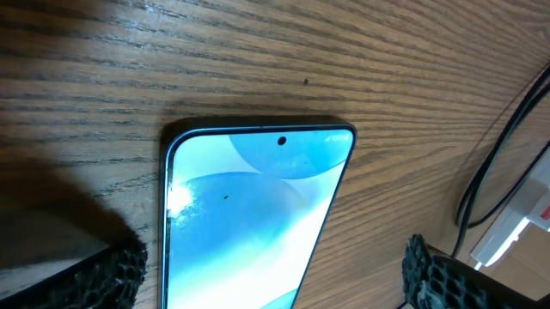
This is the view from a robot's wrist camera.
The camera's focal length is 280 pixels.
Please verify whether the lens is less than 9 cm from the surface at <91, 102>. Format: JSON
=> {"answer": true}
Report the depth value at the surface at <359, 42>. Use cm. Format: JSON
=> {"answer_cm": 10}
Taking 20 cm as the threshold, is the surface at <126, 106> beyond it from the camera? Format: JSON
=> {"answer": false}
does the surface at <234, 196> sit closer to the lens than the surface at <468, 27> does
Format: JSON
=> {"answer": true}
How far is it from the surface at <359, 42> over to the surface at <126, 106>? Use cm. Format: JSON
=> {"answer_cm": 8}
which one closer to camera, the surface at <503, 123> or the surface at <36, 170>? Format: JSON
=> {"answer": "surface at <36, 170>"}
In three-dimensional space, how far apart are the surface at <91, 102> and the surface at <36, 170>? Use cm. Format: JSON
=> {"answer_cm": 2}
